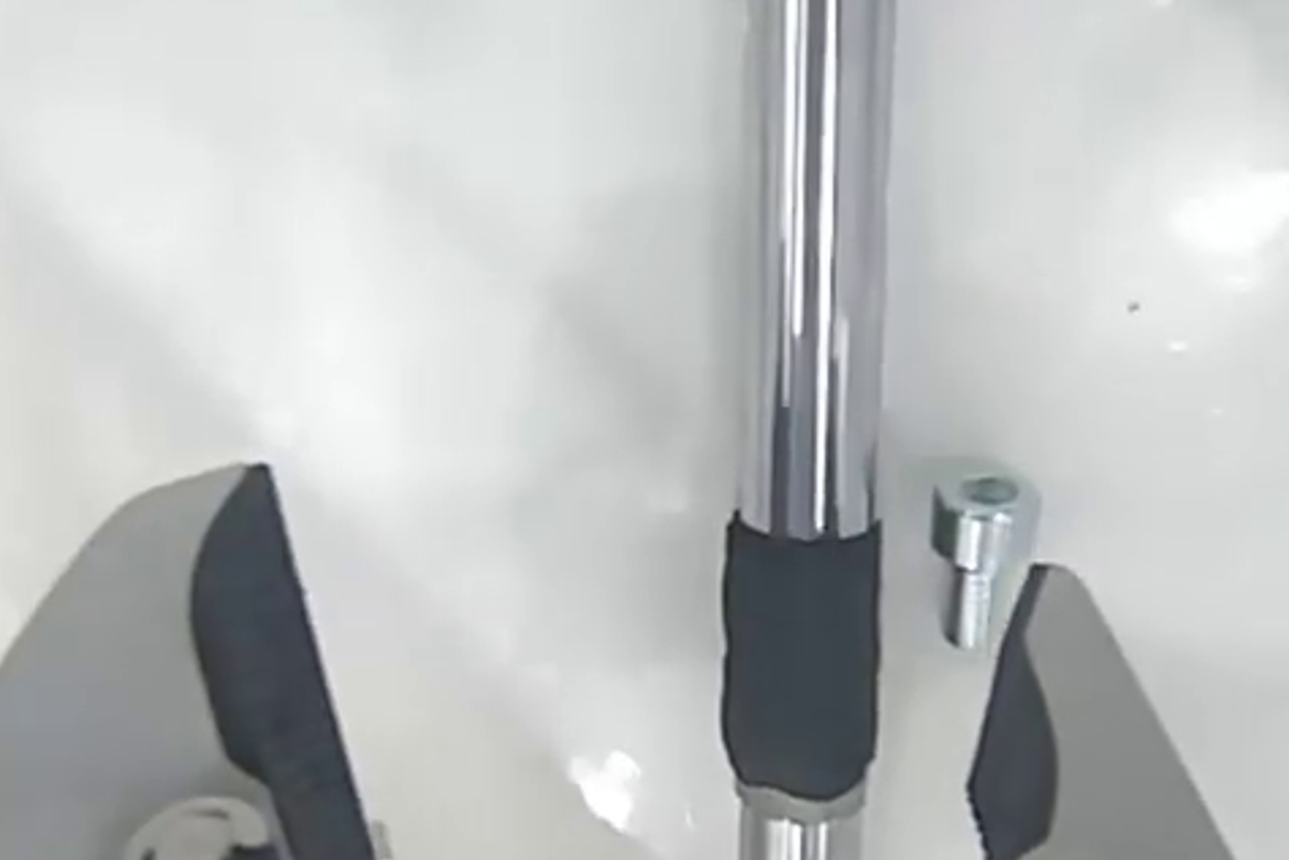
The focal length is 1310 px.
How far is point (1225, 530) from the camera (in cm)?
15.1
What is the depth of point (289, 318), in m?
0.156
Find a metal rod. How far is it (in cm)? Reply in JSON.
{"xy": [820, 44], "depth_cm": 12.7}
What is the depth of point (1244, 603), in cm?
15.4
